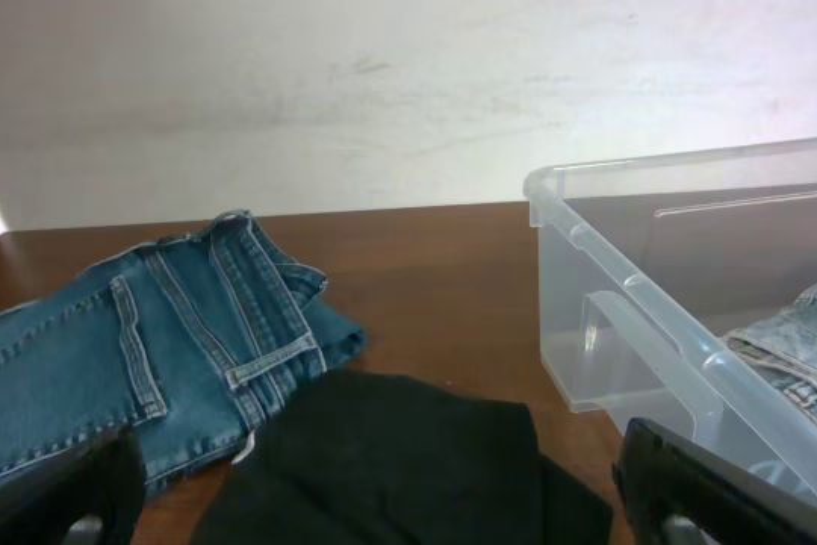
The forward offset of the black garment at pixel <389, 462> from the gripper's fingertips along the approach axis is one hundred twelve millimetres.
The forward offset of the denim at pixel <170, 348> from the gripper's fingertips along the approach axis is two hundred five millimetres.
The arm's lateral step to align the jaws with the denim at pixel <170, 348> is one hundred forty-six millimetres to the left.
